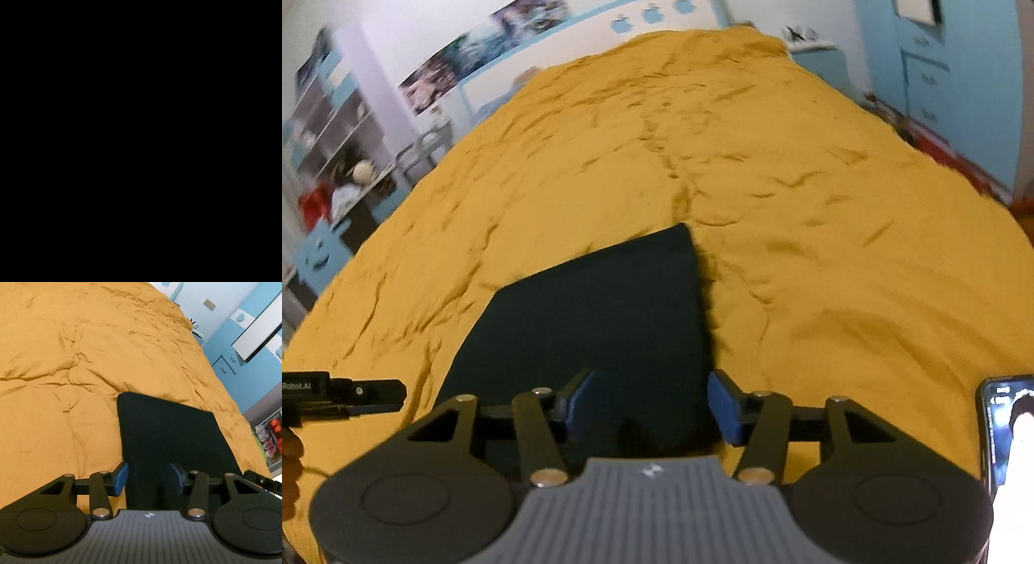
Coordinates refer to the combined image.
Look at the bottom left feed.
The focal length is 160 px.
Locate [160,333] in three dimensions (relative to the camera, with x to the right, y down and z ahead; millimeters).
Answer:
(86, -415, 664)

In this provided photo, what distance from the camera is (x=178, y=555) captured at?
0.127 ft

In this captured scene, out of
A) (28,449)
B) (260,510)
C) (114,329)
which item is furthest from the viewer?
(114,329)

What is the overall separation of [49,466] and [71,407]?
0.10m

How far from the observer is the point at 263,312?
37.12 inches

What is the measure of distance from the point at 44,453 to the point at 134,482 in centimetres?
11.2

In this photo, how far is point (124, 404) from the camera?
26.7cm

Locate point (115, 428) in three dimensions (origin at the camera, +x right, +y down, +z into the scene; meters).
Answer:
(-0.038, 0.009, 0.239)

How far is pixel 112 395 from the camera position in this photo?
0.28 meters

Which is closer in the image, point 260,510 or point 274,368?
point 260,510

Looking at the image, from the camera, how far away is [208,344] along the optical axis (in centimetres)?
163.5

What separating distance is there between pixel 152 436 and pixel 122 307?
796 mm

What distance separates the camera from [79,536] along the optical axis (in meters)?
0.05

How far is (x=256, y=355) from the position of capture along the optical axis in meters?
1.05

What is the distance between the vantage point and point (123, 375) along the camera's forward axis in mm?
320

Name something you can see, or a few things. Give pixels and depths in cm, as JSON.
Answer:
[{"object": "mustard-yellow bedspread", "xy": [50, 390], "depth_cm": 21.9}]

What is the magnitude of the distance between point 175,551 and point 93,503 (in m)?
0.04

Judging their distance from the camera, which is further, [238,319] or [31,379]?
[238,319]
